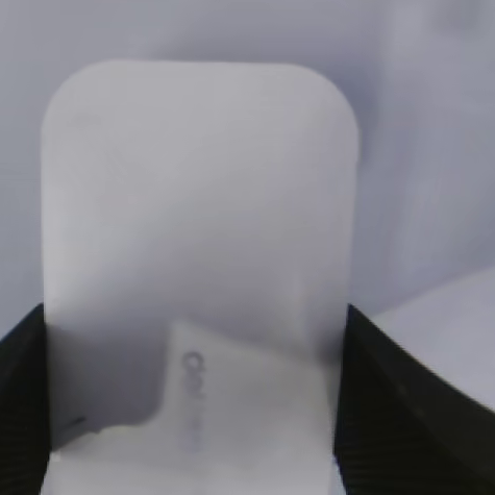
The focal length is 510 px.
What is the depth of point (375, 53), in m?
0.119
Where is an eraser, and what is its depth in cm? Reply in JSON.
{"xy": [195, 225], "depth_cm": 10.0}
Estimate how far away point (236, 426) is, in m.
0.108
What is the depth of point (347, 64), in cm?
12.0
